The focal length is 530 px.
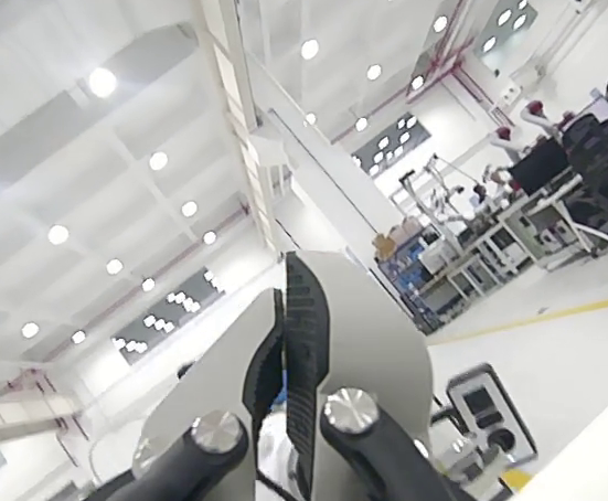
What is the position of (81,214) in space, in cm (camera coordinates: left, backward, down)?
(212.6, -499.1, -37.1)

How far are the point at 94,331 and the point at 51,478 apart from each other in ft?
5.823

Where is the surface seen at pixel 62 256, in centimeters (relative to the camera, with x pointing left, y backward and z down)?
(246.6, -528.7, 3.7)

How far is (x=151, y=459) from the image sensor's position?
0.271ft

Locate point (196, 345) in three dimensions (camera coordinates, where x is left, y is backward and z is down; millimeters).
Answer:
(1218, -6123, 1100)

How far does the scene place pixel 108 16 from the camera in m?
3.284

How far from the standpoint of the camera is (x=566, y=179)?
4.642m

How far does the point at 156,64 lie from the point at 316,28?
5.565 ft

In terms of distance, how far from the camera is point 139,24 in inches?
138.03

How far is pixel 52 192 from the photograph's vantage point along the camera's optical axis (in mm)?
4442

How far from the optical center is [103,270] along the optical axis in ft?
19.974

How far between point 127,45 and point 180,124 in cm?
120.5

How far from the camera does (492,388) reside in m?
0.356

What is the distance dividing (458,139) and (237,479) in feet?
22.570

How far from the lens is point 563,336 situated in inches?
141.62

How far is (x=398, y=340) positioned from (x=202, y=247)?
6655mm

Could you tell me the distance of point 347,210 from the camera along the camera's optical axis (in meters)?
5.330
